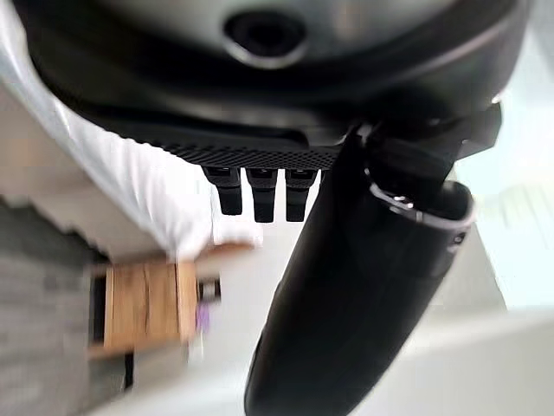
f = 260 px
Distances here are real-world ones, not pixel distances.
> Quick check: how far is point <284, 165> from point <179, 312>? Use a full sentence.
From point <284, 165> to point <179, 312> it is 52.2 inches.
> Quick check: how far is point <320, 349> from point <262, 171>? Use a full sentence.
From point <320, 349> to point <262, 171> it is 3.1 inches.
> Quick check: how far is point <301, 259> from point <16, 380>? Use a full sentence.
From point <301, 259> to point <16, 380> it is 50.9 inches.
